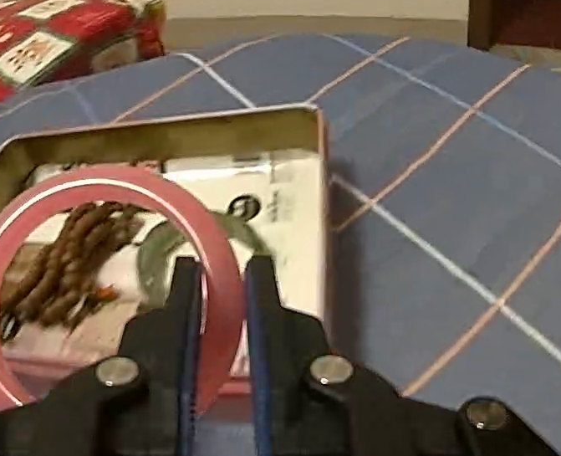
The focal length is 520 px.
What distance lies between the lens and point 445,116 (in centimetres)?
29.7

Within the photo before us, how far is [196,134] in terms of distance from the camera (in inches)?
11.10

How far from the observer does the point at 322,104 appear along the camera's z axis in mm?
326

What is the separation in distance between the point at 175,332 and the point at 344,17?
4.794ft

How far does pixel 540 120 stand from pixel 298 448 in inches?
10.72

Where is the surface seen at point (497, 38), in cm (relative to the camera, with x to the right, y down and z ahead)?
(70.2, -56.0, 143.1)

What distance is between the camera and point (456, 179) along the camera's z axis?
0.878 ft

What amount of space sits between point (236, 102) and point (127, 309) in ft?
0.541

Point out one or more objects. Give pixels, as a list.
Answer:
- pink bangle [96,292]

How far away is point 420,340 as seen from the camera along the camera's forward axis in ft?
0.712

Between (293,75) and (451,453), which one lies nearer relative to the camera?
(451,453)

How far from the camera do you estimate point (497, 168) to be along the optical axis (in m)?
0.265

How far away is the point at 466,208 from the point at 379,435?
0.204 m

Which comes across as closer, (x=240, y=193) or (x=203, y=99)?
(x=240, y=193)

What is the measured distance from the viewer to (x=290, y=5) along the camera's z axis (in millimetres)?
1405

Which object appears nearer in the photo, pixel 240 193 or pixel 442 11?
pixel 240 193

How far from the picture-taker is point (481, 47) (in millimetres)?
1370

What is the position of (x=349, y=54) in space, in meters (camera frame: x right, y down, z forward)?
(0.052, -0.123, 0.353)
